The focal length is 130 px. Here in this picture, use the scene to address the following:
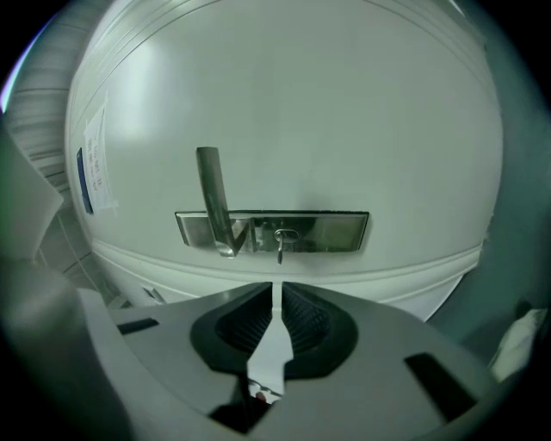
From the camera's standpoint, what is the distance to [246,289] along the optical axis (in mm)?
86

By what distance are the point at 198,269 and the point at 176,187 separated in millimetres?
183

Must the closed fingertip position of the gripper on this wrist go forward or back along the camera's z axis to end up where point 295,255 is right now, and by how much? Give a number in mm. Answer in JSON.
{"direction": "forward", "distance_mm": 113}

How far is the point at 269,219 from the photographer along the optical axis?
18.4cm

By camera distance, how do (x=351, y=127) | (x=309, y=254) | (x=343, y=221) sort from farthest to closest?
(x=309, y=254) → (x=343, y=221) → (x=351, y=127)

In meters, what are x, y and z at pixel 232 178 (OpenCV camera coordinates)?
(-0.063, -0.058, 0.175)

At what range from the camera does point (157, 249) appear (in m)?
0.253

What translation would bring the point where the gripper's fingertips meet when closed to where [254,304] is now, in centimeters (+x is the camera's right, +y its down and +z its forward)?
(-0.8, 0.3, -3.0)

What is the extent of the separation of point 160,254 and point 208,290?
0.157 metres

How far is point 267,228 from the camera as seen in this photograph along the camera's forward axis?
190 millimetres

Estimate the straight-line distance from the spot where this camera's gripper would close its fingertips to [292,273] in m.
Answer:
0.147

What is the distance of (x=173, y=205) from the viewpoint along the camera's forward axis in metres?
0.200

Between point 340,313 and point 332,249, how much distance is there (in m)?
0.159

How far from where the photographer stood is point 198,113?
138mm

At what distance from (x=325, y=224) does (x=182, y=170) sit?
0.779 feet

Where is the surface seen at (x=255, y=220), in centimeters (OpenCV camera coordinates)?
(-3.1, 0.1, 18.6)

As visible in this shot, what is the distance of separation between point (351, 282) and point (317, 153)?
0.846ft

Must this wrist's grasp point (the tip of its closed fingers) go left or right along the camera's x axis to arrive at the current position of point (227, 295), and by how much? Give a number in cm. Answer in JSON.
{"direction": "left", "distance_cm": 2.4}

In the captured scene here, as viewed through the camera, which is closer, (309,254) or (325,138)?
(325,138)

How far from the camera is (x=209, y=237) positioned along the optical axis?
0.206 meters

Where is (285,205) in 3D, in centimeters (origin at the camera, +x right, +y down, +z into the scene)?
(1.3, -2.0, 18.5)

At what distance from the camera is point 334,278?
0.238m

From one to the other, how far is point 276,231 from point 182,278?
28.2 centimetres

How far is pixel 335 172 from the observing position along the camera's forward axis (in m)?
0.161

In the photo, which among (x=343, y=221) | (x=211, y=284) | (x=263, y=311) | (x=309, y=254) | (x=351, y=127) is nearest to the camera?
(x=263, y=311)

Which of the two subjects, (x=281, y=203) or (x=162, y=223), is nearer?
(x=281, y=203)

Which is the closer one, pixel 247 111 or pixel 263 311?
pixel 263 311
